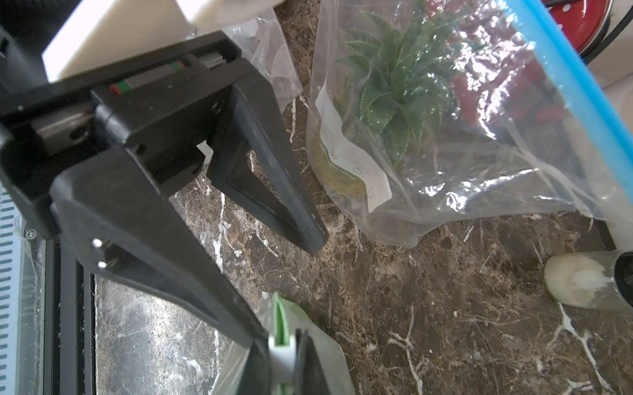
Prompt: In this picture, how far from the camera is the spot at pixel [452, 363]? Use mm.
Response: 393 mm

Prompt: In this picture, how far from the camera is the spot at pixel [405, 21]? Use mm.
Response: 180 mm

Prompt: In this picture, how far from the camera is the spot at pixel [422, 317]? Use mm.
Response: 400 mm

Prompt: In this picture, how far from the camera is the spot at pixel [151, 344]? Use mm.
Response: 338 mm

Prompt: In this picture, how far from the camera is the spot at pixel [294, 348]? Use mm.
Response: 86 mm

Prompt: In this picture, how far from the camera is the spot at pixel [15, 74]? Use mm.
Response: 97 mm

